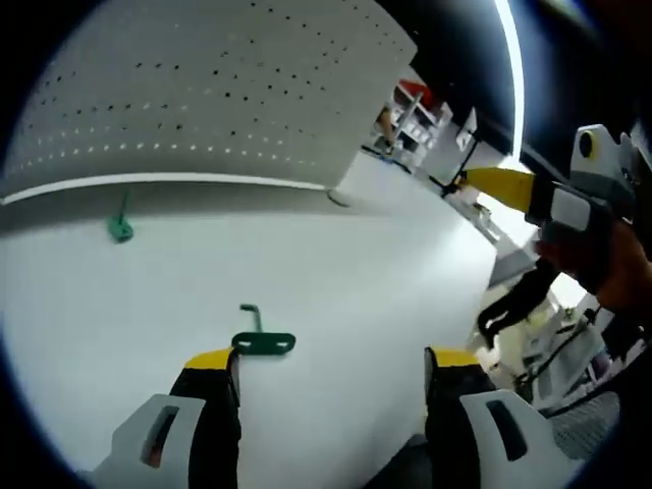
(1) Next, the distance between the white table @ [336, 266] and the point at [358, 347].
Options: 21.3 cm | 10.4 cm | 43.7 cm
Solution: 10.4 cm
(2) depth of the white perforated mounting plate @ [205, 93]
Options: 11.3 cm | 7.2 cm | 4.6 cm | 17.6 cm
Solution: 17.6 cm
(3) Let me know the depth of the point at [280, 361].
Options: 13.8 cm | 9.2 cm
Solution: 13.8 cm
(4) Please tell me the depth of the dark green hook assembly @ [261, 339] as seen from the camera.
Options: 6.4 cm | 3.2 cm | 12.7 cm
Solution: 12.7 cm
